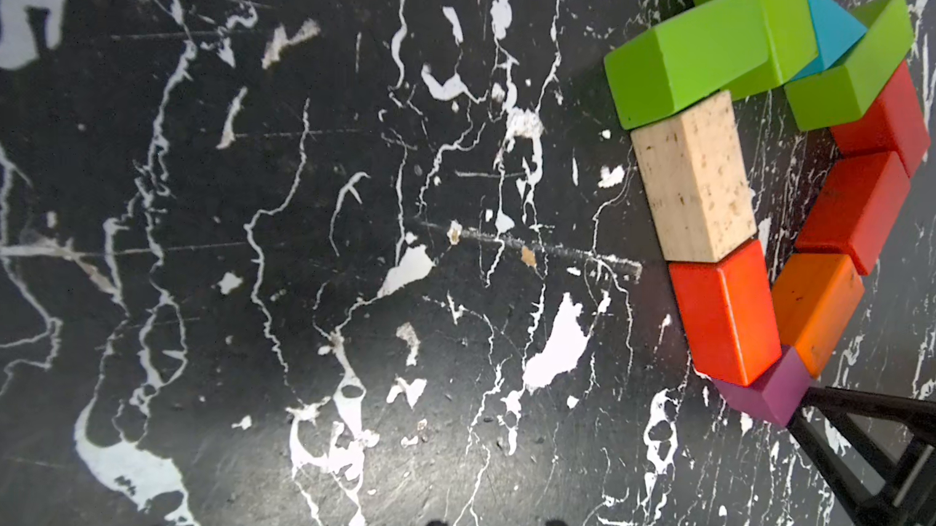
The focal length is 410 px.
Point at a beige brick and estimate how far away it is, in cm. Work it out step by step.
Position in the image: (690, 147)
Opposite edges: (680, 112), (715, 261)
Size in pixels = sqrt((715 - 680)**2 + (261 - 112)**2) = 153 px
True size ~ 5.9 cm
Depth = focal length * true size / size in pixels = 410 * 5.9 / 153 = 15.8 cm
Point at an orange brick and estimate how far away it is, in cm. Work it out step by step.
Position in the image: (816, 286)
Opposite edges: (789, 344), (838, 254)
Size in pixels = sqrt((838 - 789)**2 + (344 - 254)**2) = 102 px
True size ~ 5.5 cm
Depth = focal length * true size / size in pixels = 410 * 5.5 / 102 = 22.1 cm
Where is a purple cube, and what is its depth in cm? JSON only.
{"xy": [772, 399], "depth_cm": 20.4}
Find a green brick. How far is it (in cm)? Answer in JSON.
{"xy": [833, 96], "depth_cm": 21.0}
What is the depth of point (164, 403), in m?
0.12
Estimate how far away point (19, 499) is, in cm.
11.1
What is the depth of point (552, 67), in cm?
16.4
